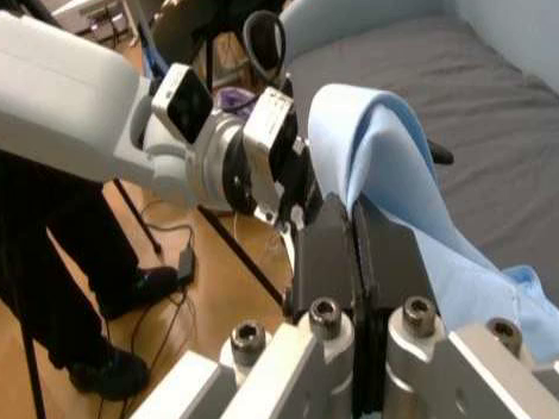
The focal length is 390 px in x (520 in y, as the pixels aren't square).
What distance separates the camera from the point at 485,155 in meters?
0.640

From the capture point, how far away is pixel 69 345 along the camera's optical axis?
1.153 m

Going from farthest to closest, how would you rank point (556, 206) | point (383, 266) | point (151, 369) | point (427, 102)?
point (151, 369)
point (427, 102)
point (556, 206)
point (383, 266)

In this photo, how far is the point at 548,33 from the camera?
80.9cm

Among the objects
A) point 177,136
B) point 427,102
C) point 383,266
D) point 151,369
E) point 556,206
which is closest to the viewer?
point 383,266

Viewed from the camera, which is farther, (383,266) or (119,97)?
(119,97)

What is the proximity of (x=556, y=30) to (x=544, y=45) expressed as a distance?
0.047 meters

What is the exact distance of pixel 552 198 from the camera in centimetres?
56.5

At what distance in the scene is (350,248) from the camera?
113 mm

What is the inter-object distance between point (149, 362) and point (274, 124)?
44.92 inches

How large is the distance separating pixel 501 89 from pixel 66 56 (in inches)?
31.18

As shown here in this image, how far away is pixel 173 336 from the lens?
51.86 inches

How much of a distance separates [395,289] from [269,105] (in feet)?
0.720

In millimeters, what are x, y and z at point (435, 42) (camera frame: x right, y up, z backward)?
(459, 367, -1102)

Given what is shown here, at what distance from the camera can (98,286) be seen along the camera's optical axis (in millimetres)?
1361

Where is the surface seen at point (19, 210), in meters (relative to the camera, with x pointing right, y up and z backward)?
(-0.637, -0.002, -0.991)

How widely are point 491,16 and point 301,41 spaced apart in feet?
1.993

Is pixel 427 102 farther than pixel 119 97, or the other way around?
pixel 427 102

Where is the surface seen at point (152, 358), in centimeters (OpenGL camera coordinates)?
(-40.8, -36.4, -127.1)

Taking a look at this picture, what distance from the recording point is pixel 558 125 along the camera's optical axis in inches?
27.05

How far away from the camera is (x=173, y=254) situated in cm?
160.8

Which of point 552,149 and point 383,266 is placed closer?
point 383,266

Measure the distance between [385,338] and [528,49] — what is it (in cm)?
103.2
